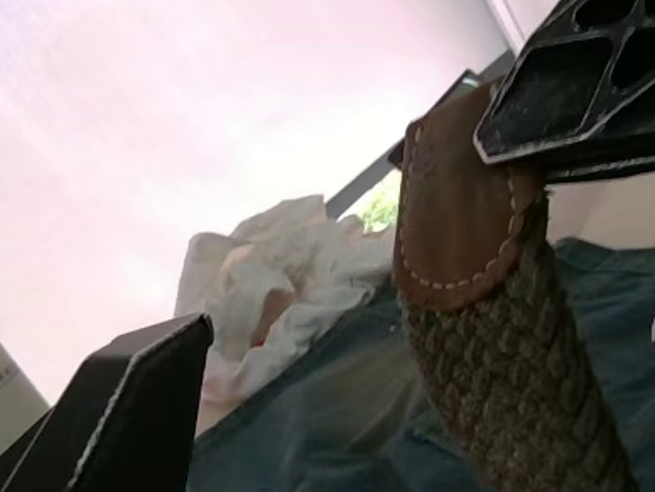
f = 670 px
The point at (463, 431) or the point at (257, 384), which one's closer?
The point at (463, 431).
Let me know the depth of the point at (75, 88).
90.8 cm.
What's nearer the camera in this picture, the point at (579, 235) or the point at (451, 487)?
The point at (451, 487).
